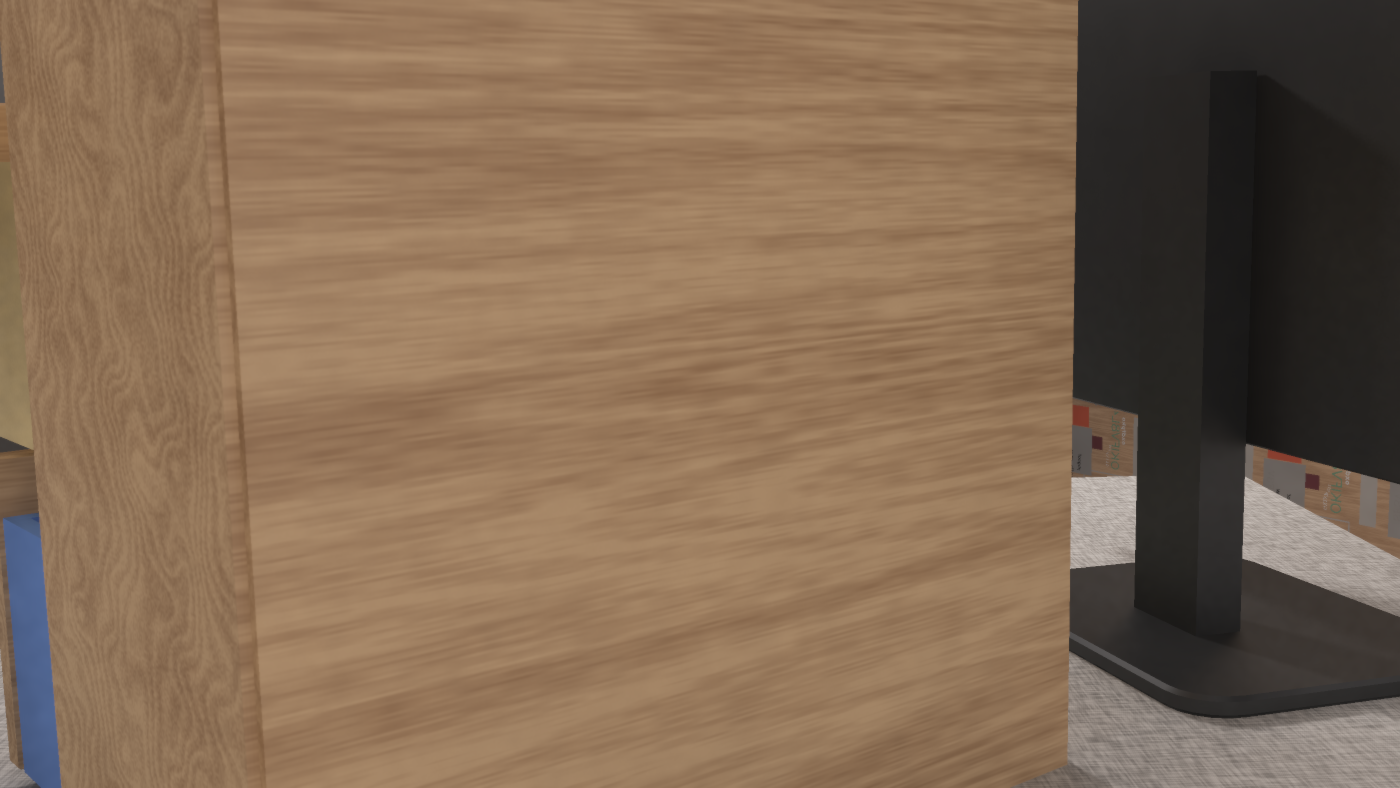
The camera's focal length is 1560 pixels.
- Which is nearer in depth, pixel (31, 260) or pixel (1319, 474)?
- pixel (31, 260)
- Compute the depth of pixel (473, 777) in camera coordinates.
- about 44.8 centimeters
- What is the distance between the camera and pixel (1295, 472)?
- about 379.1 centimeters
